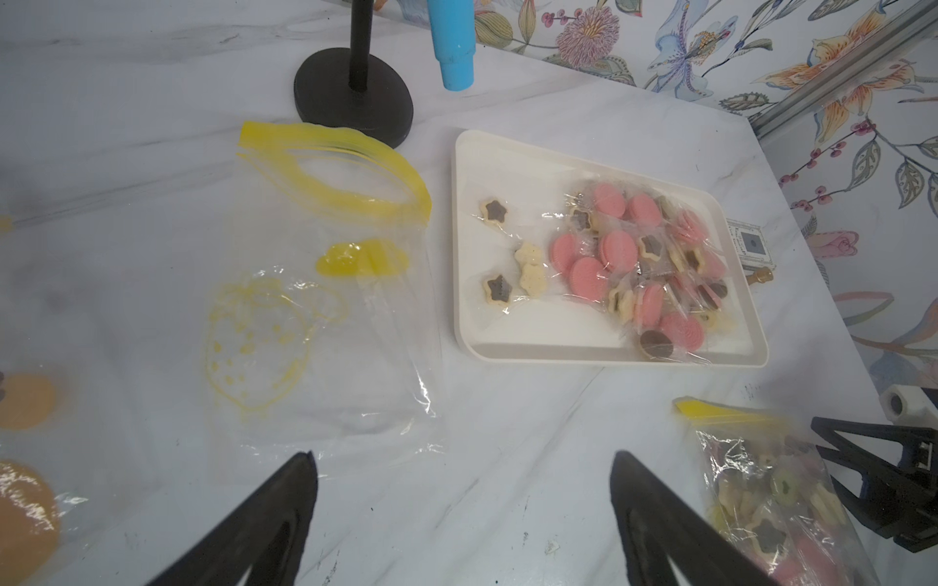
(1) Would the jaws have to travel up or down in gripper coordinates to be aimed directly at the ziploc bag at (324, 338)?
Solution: down
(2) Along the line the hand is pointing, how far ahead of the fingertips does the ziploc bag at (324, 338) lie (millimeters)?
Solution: around 143 mm
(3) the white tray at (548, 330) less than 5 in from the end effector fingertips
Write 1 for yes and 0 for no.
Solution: 0
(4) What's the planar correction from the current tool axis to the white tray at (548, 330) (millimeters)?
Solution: right by 80 mm; down by 89 mm
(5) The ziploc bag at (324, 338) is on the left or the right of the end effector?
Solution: left
